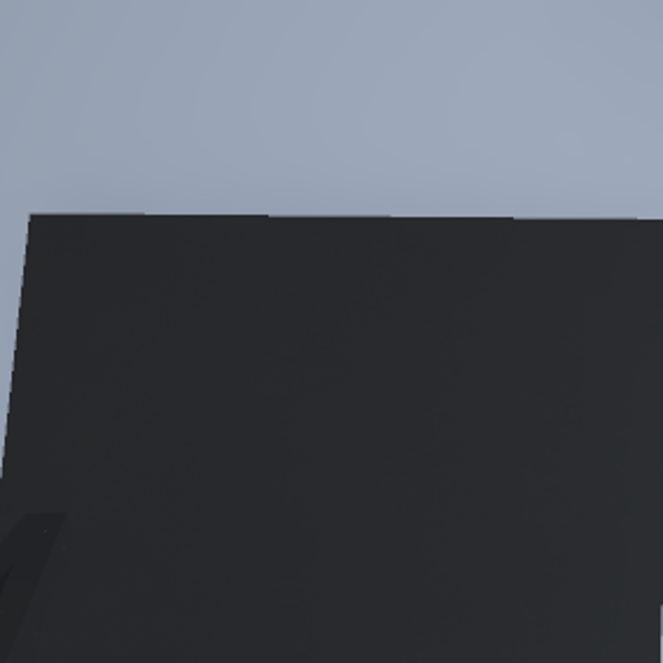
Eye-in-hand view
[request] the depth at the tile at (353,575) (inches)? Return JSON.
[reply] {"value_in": 5.4}
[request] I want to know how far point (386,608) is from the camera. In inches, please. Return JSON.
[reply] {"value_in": 5.3}
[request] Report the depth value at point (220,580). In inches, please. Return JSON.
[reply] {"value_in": 5.6}
